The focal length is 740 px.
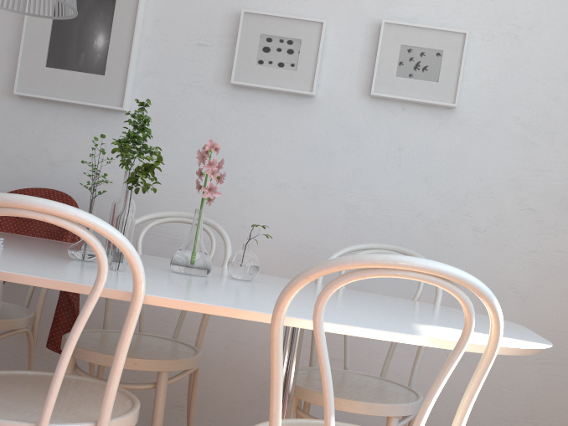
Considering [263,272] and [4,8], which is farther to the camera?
[263,272]

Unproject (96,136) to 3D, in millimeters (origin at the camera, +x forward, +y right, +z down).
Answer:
(2836, -704, -289)

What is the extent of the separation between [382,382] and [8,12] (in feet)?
6.46

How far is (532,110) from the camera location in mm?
2657

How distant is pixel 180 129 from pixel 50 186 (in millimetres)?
542

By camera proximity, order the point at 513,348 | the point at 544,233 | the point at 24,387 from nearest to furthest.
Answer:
the point at 513,348, the point at 24,387, the point at 544,233

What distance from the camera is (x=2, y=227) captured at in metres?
2.63

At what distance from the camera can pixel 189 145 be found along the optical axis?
279 centimetres

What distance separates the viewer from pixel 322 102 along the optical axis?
274cm

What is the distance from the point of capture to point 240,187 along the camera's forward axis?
277 centimetres

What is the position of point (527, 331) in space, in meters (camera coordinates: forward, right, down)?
(1.76, 0.58, 0.28)

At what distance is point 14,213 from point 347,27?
5.89ft

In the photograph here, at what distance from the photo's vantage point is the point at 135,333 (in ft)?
7.81

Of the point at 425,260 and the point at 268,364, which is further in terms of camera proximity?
the point at 268,364

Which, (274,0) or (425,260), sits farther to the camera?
(274,0)

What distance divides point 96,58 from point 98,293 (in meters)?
1.70

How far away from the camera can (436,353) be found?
267cm

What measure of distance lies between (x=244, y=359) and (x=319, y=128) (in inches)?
35.4

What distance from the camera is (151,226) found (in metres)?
2.47

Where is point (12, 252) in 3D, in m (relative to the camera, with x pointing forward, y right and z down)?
(1.75, -0.63, 0.09)

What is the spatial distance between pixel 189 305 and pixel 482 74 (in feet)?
5.67

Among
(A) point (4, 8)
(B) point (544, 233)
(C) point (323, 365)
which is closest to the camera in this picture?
(C) point (323, 365)

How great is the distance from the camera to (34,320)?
246 centimetres
